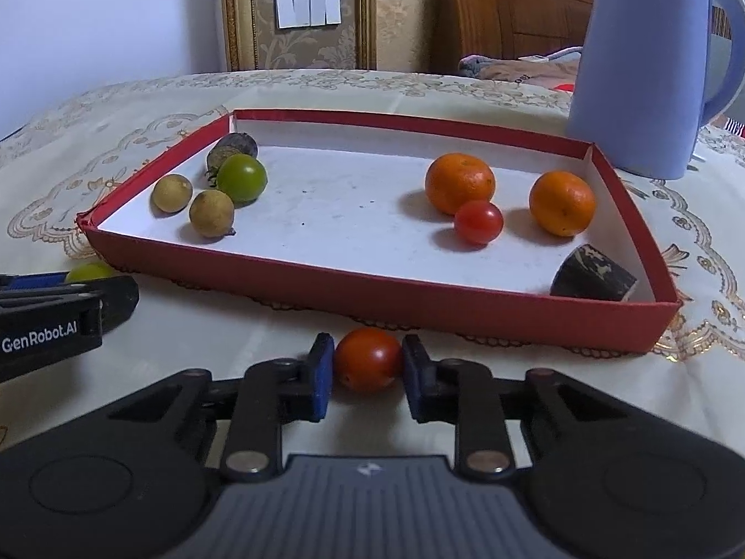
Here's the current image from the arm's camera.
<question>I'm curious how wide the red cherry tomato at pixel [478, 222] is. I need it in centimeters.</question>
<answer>2.7cm</answer>
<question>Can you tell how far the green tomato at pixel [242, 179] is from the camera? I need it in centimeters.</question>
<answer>26.2cm</answer>
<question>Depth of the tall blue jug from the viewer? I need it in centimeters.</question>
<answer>30.8cm</answer>
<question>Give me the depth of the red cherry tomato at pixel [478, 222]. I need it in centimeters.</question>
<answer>22.3cm</answer>
